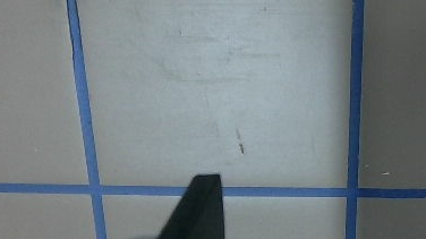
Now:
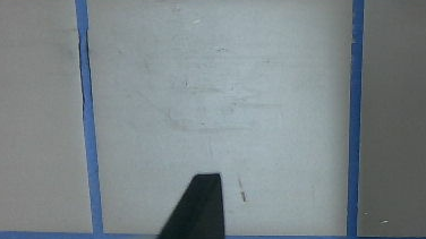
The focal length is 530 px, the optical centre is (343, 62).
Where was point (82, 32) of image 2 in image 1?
out of view
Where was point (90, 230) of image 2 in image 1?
[86, 182]
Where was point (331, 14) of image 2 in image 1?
out of view
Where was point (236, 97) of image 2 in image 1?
[232, 47]
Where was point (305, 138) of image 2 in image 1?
[304, 89]
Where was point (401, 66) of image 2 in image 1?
[405, 14]
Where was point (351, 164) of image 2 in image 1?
[352, 116]
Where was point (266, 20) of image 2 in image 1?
out of view
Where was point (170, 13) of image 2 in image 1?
out of view
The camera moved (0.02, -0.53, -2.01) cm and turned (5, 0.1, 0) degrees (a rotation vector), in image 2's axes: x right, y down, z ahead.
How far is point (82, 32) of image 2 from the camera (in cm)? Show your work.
Match in image 1: out of view, so can't triangulate
Depth by eye ≈ 46.0 cm
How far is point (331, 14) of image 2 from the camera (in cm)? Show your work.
Match in image 1: out of view, so can't triangulate
Depth by eye ≈ 45.9 cm
